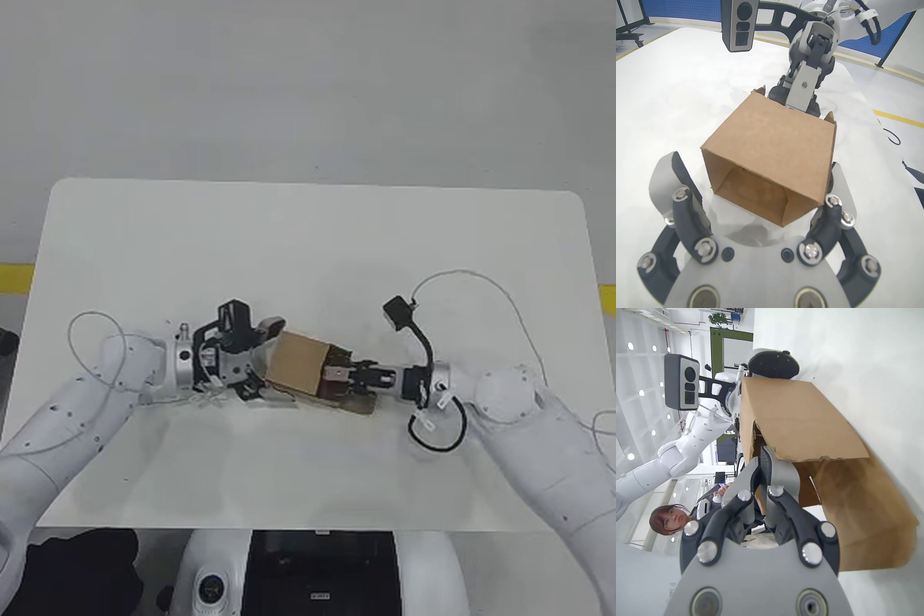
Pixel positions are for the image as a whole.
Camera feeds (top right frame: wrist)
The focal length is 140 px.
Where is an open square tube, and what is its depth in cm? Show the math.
Pixel: (770, 146)
Edge pixels: (710, 136), (828, 183)
Size in the image = sqrt((828 - 710)^2 + (183 - 136)^2) = 127 px
Physical size ≈ 8.1 cm
Depth = focal length * physical size / size in the image = 140 * 8.1 / 127 = 8.9 cm
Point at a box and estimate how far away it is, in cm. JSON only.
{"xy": [778, 136], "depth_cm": 9.9}
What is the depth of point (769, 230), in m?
0.137
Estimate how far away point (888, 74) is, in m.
2.266
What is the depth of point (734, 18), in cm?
14.6
